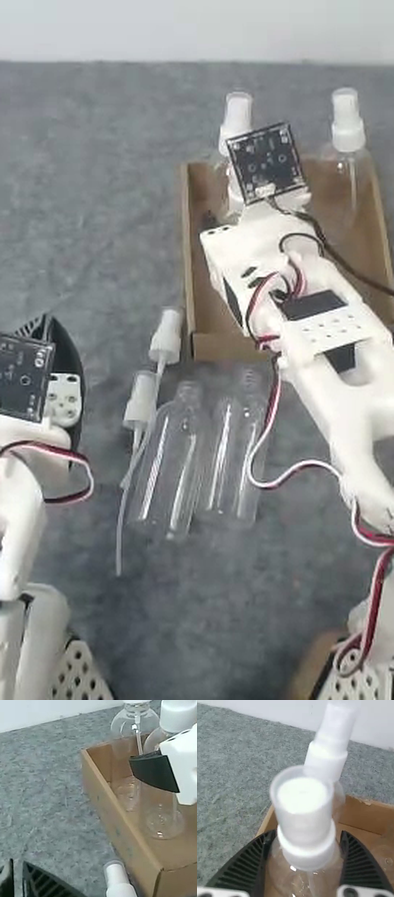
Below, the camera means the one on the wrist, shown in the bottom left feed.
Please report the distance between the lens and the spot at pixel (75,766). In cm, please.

35

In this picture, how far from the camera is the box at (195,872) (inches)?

9

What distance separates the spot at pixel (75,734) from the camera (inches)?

16

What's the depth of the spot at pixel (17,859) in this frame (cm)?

27

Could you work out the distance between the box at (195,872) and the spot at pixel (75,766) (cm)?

18

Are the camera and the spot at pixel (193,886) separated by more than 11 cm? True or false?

true

